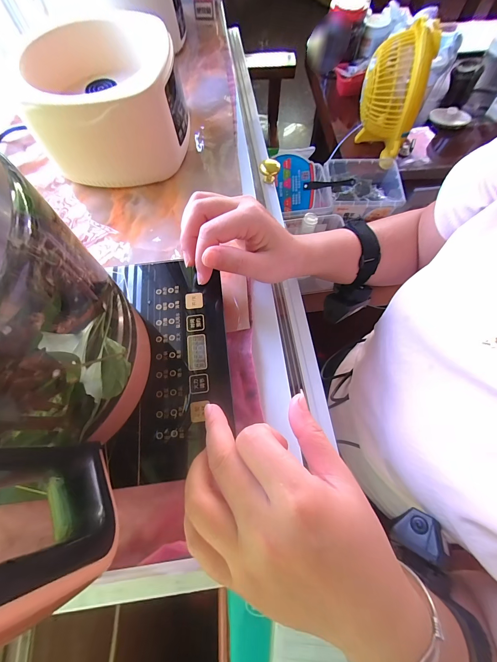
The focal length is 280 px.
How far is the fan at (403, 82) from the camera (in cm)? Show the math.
Endpoints: (427, 16), (381, 166)
Actual span ~ 42.3 cm
Span in the image = sqrt((427 - 381)**2 + (166 - 16)**2) = 157 px
Distance = focal length * actual span / span in the image = 280 * 42.3 / 157 = 75.4 cm
